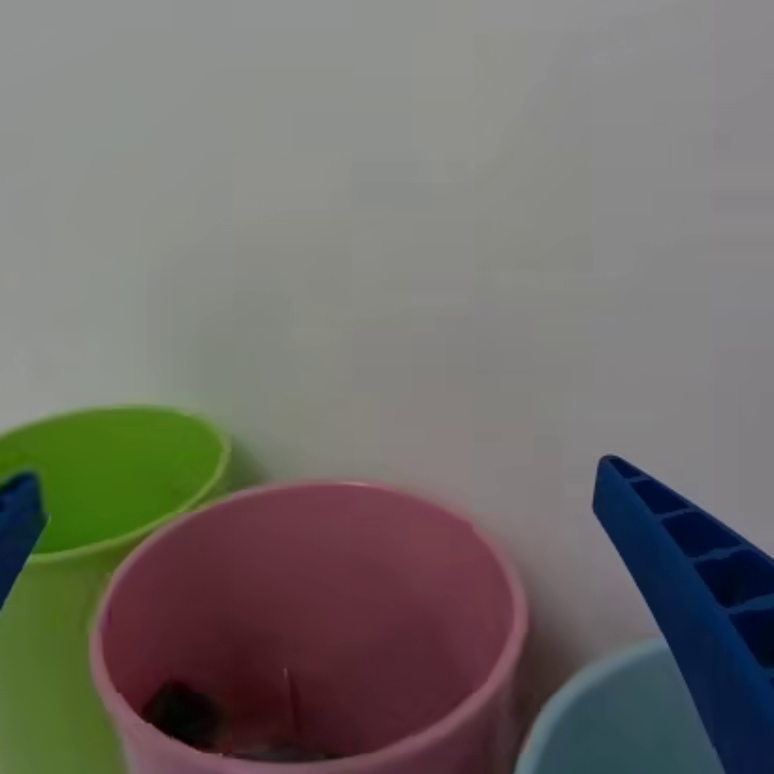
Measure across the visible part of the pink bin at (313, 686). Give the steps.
True span: about 14.2 cm
Edges: (93, 678), (513, 678)
Apparent span = 513 - 93 = 420 px
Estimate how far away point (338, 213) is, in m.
0.36
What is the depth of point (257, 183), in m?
0.39
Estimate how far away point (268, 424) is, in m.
0.43
